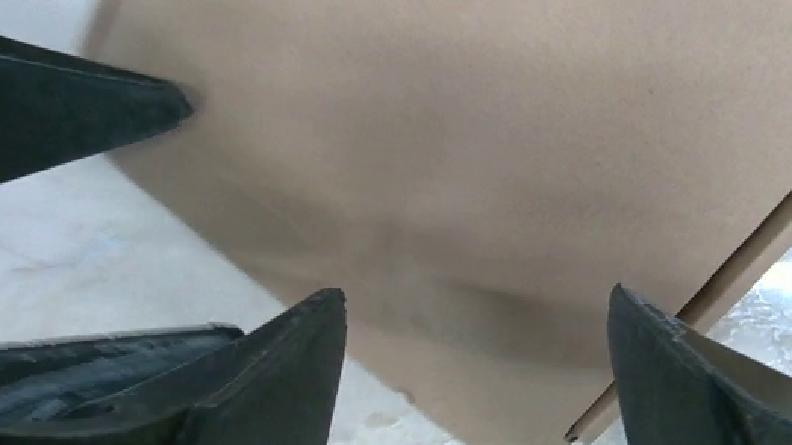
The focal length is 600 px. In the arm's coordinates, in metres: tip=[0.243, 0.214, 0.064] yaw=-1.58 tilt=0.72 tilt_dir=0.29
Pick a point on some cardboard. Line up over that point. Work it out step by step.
Cardboard: pixel (500, 94)
Where the gripper would land: (498, 273)
Offset right in the picture ≈ 0.002 m
Offset up in the picture ≈ 0.051 m
Picture right, in the arm's axes = (cos(yaw), sin(yaw)) = (cos(-1.58), sin(-1.58)) = (-0.009, -1.000)
Picture up, in the arm's axes = (-sin(yaw), cos(yaw)) = (1.000, -0.009)
Move = offset right · picture right + offset up · picture up = 0.002 · (-0.009, -1.000) + 0.051 · (1.000, -0.009) = (0.051, -0.002) m
Goal = tip + move = (0.243, 0.214) + (0.051, -0.002) = (0.294, 0.212) m
Length of the move = √(0.051² + (-0.002)²) = 0.051 m
Already lined up (within 0.02 m)? 0.051 ≥ 0.02, so no
